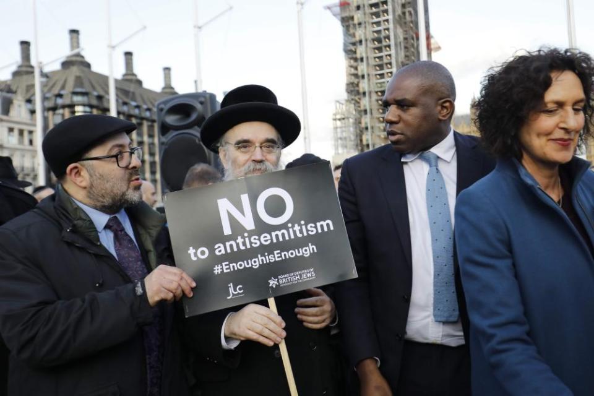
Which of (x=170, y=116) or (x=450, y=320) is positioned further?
(x=170, y=116)

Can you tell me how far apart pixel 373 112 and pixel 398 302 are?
3583 cm

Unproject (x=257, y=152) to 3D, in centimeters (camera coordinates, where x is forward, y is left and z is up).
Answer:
(245, 18, 21)

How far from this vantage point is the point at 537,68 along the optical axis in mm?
1672

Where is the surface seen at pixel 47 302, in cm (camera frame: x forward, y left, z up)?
(194, 91, -38)

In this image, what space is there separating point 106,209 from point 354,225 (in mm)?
1102

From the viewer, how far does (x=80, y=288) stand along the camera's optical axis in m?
2.04

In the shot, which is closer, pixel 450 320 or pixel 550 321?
pixel 550 321

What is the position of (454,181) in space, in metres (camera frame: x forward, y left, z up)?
(2.29, -0.68, 0.07)

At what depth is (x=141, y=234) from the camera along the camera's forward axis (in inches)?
97.2

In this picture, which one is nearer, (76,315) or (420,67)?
(76,315)

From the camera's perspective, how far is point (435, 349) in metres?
2.19

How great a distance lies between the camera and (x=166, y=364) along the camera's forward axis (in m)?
2.20

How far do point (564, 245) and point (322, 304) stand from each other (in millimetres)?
1001

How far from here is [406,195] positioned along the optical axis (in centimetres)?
230

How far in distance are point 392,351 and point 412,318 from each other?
16cm

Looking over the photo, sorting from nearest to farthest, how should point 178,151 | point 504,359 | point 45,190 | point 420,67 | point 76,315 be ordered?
point 504,359 < point 76,315 < point 420,67 < point 178,151 < point 45,190

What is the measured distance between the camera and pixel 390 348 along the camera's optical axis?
2193 mm

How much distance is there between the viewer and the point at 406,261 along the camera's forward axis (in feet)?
7.21

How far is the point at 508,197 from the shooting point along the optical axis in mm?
1697

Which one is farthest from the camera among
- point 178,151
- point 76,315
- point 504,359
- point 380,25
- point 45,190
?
point 380,25

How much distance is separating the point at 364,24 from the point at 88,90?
149ft

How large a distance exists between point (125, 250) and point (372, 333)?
112 centimetres
